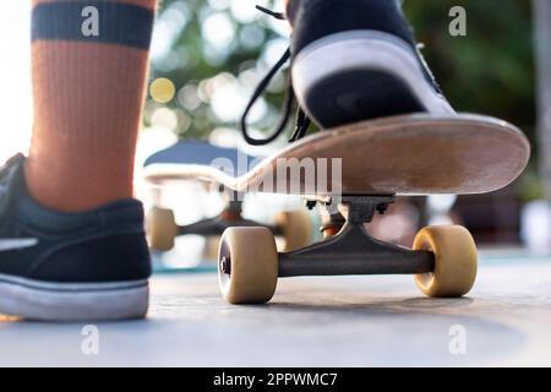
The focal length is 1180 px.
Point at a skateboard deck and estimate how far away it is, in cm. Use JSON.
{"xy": [372, 158], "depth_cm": 91.2}
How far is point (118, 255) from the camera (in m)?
0.905
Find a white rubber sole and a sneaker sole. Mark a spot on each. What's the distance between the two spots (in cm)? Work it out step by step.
White rubber sole: at (364, 59), depth ~ 89.1 cm
Sneaker sole: at (363, 79), depth ~ 89.4 cm
Gap in the image plane ~ 1.5 cm
Depth gap = 89.4 - 89.1 = 0.3 cm
Straight-line distance = sqrt(gap in the image plane**2 + depth gap**2) = sqrt(1.5**2 + 0.3**2) = 1.5 cm
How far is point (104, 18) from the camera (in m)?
0.910
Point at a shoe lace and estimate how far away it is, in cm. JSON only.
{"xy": [287, 101], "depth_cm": 111.2}
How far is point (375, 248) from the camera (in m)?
1.093
